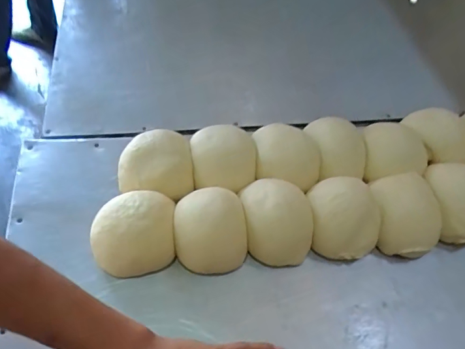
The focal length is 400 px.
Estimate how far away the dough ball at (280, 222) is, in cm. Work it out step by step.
Edge pixels: (274, 178), (274, 267)
Real size ≈ 11.7 cm
Size in the image = 267 - 178 = 89 px
Depth = focal length · real size / size in the image = 400 · 11.7 / 89 = 52.6 cm
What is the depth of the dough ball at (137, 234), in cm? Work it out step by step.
Edge pixels: (132, 191), (132, 277)
Real size ≈ 11.0 cm
Size in the image = 277 - 191 = 86 px
Depth = focal length · real size / size in the image = 400 · 11.0 / 86 = 51.2 cm
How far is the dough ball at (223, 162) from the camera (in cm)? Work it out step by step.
Edge pixels: (234, 125), (234, 192)
Real size ≈ 9.6 cm
Size in the image = 192 - 125 = 67 px
Depth = focal length · real size / size in the image = 400 · 9.6 / 67 = 57.3 cm
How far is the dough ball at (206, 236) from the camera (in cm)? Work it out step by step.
Edge pixels: (211, 186), (211, 274)
Real size ≈ 11.3 cm
Size in the image = 274 - 186 = 88 px
Depth = focal length · real size / size in the image = 400 · 11.3 / 88 = 51.4 cm
